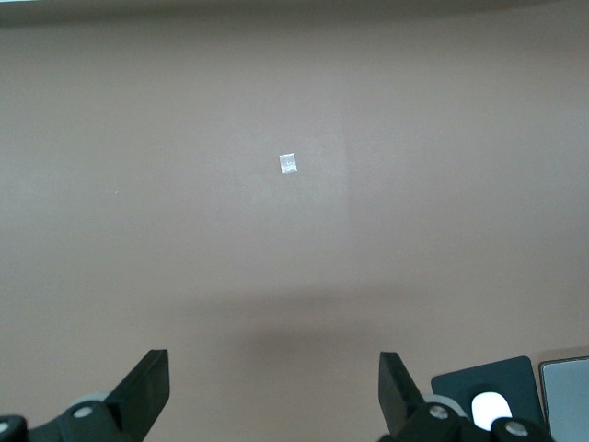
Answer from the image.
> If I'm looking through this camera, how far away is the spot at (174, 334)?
0.575m
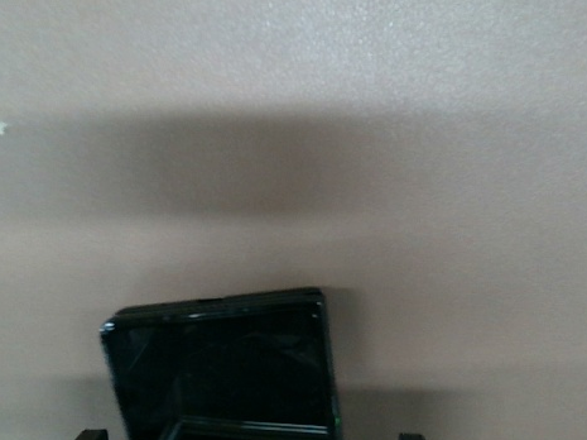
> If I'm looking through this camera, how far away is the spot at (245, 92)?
0.137m
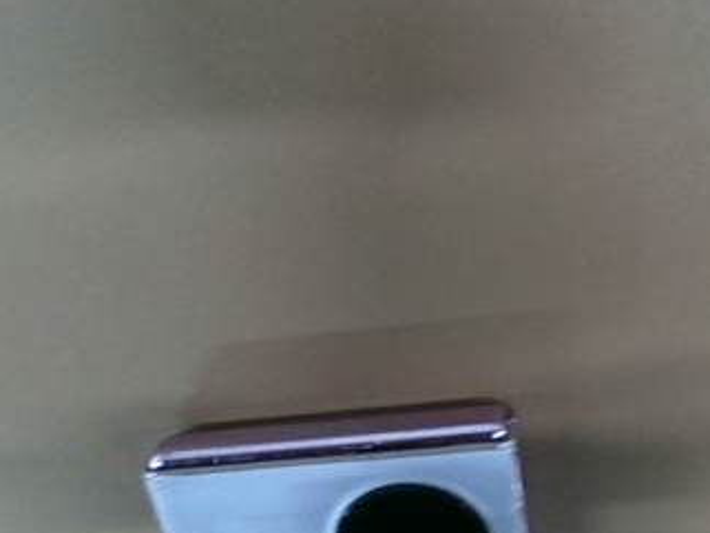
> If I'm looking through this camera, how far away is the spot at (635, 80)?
0.142m
